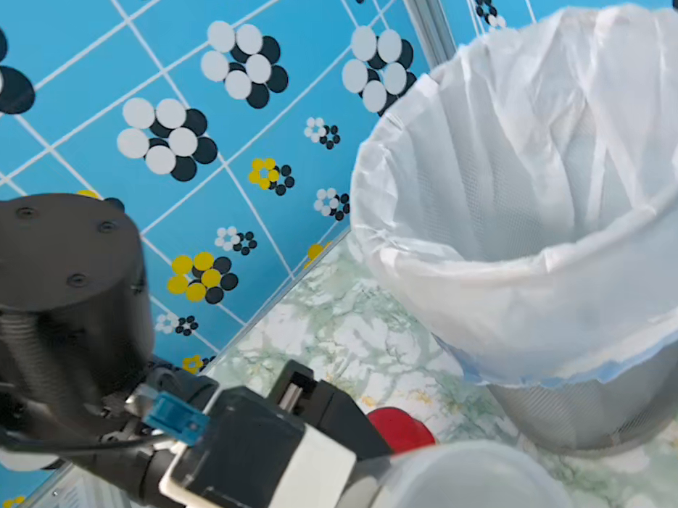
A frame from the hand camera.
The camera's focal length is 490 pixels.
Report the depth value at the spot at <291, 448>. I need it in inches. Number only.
6.1
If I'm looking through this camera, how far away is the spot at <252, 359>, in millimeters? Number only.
696
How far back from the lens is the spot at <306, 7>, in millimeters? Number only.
707
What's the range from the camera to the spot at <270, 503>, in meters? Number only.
0.148
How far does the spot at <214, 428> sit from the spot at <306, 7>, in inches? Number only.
26.1
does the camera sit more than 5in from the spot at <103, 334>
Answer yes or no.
yes
